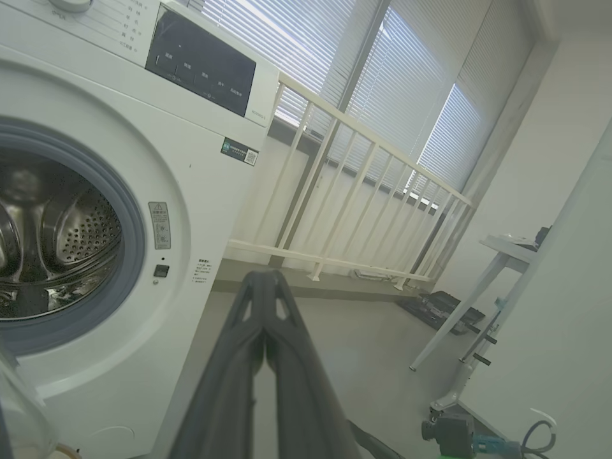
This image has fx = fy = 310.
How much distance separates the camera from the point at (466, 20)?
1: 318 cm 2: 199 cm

2

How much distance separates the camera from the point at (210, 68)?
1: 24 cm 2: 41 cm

2

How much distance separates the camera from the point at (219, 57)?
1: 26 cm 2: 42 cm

2

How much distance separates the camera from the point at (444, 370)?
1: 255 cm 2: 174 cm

2

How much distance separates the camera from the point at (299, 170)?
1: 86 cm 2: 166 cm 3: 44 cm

2

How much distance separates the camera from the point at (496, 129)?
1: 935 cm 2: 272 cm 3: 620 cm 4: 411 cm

2

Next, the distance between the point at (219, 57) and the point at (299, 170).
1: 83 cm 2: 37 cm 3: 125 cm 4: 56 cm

3

